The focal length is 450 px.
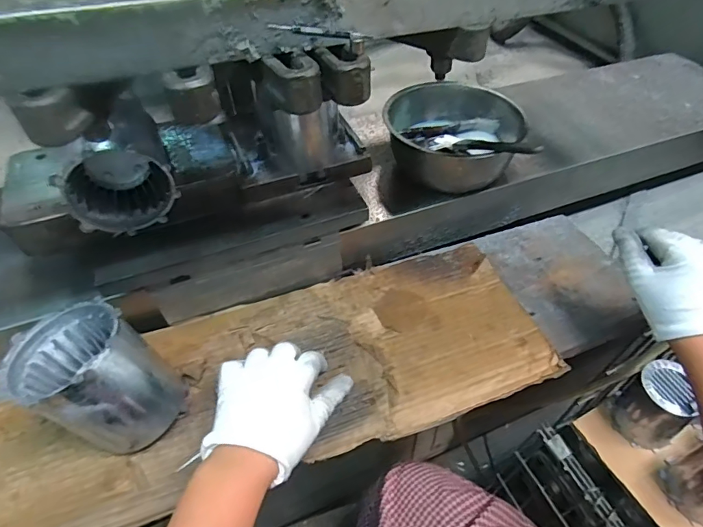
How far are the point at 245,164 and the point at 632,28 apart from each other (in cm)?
95.8

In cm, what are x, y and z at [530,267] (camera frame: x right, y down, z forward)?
(23.7, 0.5, 57.7)

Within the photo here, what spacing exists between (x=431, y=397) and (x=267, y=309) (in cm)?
21.7

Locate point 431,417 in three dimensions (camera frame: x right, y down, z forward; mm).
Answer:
(80, 153, 445)

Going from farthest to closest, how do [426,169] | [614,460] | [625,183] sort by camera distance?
[625,183]
[614,460]
[426,169]

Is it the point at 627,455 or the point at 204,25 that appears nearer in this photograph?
the point at 204,25

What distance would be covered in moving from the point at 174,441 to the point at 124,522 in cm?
7.1

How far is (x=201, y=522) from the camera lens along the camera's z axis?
0.313 metres

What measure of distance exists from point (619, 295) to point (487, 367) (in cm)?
20.1

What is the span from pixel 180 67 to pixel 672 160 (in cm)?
79.4

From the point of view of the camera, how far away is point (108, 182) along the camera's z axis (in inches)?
18.94

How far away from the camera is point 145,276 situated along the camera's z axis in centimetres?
47.8

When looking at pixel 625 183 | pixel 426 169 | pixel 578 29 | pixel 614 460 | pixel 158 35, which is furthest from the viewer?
pixel 578 29

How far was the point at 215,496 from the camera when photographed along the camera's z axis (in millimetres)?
329

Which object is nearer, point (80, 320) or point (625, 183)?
point (80, 320)

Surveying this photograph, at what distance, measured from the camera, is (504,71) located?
109.8cm

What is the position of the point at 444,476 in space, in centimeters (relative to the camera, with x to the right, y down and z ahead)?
(12.7, 28.7, 60.0)

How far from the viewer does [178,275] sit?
1.615 feet

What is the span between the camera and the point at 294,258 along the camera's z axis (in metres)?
0.533

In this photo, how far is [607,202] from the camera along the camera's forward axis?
29.64 inches

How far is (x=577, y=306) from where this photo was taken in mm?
523

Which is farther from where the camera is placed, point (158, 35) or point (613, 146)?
point (613, 146)

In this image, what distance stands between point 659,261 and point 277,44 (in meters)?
0.386
